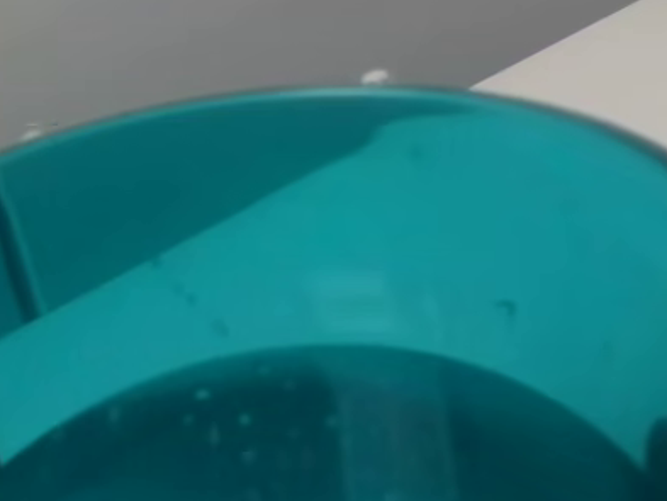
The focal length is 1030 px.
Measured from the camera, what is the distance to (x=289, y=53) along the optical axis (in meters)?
0.424

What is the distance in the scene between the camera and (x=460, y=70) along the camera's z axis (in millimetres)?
482

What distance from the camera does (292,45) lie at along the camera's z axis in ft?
1.388

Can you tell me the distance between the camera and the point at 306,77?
0.434 meters

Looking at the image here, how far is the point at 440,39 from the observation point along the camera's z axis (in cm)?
46.7

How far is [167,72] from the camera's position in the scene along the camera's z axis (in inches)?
15.53

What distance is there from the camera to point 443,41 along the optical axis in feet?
1.540

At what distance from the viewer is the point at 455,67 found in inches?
18.87
